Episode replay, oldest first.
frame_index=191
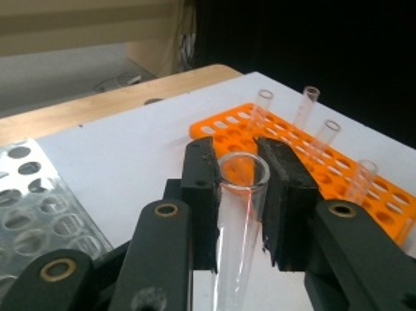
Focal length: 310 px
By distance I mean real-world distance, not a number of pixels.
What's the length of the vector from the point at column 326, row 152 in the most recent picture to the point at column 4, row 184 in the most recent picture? Around 32.9cm, point to point.
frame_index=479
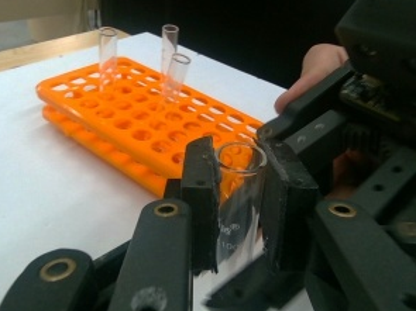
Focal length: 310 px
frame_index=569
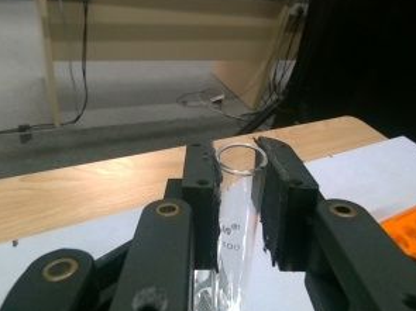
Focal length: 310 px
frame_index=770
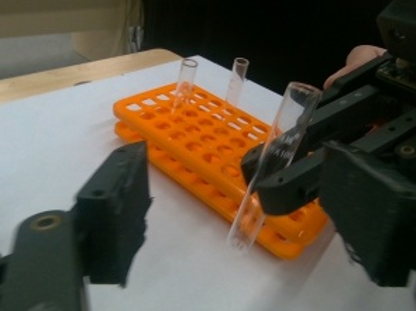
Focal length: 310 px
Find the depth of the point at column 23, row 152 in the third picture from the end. About 29.4cm from the camera.
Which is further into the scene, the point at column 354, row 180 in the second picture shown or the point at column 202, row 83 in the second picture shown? Farther: the point at column 202, row 83 in the second picture shown
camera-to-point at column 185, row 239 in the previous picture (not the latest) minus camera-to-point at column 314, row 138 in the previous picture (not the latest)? Approximately -45.8cm.
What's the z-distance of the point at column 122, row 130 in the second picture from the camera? Somewhere near 26.8cm.
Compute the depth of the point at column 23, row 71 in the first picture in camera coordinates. Somewhere near 195.8cm.
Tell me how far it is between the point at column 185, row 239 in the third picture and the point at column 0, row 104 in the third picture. approx 186.0cm
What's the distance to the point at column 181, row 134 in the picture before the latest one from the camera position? The point at column 181, row 134 in the picture before the latest one sits about 162.7cm away.
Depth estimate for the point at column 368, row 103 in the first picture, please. 108.5cm, roughly.
